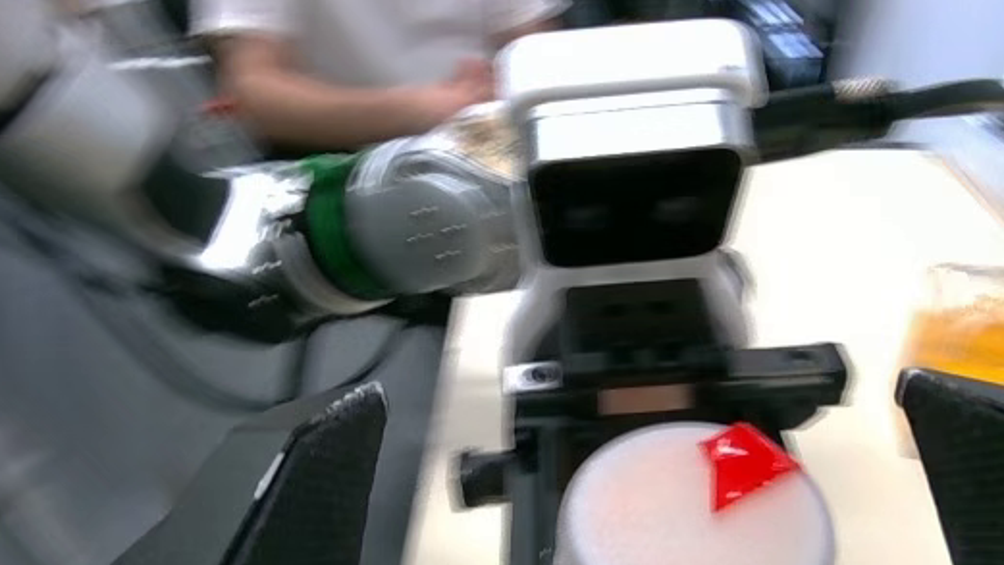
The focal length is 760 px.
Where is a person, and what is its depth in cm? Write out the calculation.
Pixel: (370, 4)
Edges: (191, 19), (554, 19)
Apparent span = 554 - 191 = 363 px
Actual span ≈ 45.4 cm
Depth = focal length × actual span / apparent span = 760 × 45.4 / 363 = 95.1 cm
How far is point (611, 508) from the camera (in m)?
0.097
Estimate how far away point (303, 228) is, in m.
0.306
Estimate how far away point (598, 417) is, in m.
0.165
